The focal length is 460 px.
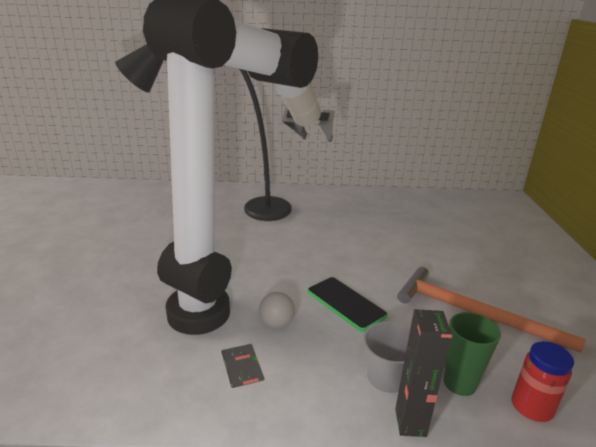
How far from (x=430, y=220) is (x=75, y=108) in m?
1.05

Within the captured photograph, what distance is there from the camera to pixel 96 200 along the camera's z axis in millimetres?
1279

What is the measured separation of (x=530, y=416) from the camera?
0.67 meters

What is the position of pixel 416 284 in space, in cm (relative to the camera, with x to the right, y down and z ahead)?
(23.9, 12.4, 92.5)

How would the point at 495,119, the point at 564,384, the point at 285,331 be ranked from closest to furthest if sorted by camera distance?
the point at 564,384, the point at 285,331, the point at 495,119

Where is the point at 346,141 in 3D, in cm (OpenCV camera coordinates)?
(14.5, -24.4, 135.6)

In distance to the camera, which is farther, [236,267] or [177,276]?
[236,267]

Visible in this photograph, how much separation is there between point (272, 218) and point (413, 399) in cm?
67.0

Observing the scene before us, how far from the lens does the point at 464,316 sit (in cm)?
70.8

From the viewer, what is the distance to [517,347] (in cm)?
80.7

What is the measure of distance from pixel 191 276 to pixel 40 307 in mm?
336

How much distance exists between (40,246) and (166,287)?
35.9 cm

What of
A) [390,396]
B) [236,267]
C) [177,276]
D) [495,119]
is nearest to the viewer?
[390,396]

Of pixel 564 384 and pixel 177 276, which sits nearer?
pixel 564 384

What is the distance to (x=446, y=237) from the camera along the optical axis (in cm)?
115.0

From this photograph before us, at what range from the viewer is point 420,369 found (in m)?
0.58

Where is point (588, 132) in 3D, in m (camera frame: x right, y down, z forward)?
(0.706, -0.220, 1.110)

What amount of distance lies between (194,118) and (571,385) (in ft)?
2.37

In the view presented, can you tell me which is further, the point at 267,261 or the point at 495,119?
the point at 495,119

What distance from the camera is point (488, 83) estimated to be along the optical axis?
1274mm

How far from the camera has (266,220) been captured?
1.20 metres

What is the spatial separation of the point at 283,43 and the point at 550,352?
24.19 inches

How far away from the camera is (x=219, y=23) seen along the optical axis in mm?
628
